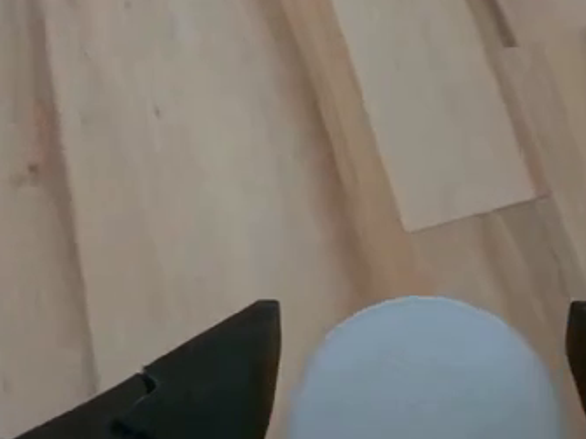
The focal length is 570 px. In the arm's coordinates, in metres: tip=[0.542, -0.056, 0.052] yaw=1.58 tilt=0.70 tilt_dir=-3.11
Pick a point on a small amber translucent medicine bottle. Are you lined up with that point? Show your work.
Small amber translucent medicine bottle: at (425, 417)
Going straight down, the gripper lands at: (432, 321)
Error right in the image ~ -0.003 m
Error up in the image ~ -0.018 m
Image right, in the arm's axes = (cos(yaw), sin(yaw)) = (cos(1.58), sin(1.58)) = (-0.009, 1.000)
Image up, in the arm's axes = (-sin(yaw), cos(yaw)) = (-1.000, -0.009)
Move = error right * image right + error up * image up = -0.003 * (-0.009, 1.000) + (-0.018) * (-1.000, -0.009) = (0.018, -0.003) m
Target = tip + move = (0.542, -0.056) + (0.018, -0.003) = (0.560, -0.059) m
Length of the move = sqrt(0.018**2 + (-0.003)**2) = 0.018 m
Lined up (within 0.02 m)? 0.018 < 0.02, so yes
